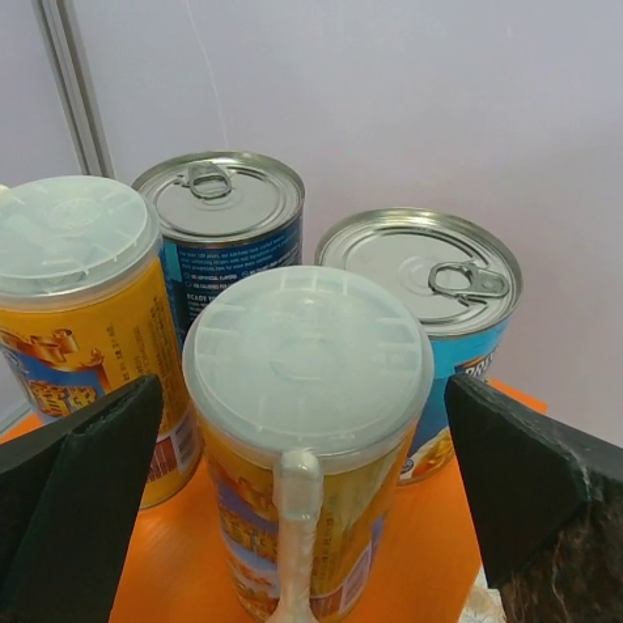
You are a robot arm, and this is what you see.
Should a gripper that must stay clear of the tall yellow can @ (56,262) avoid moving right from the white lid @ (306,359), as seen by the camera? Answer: No.
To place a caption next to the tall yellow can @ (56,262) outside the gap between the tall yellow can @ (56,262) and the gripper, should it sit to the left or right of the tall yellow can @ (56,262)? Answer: Left.
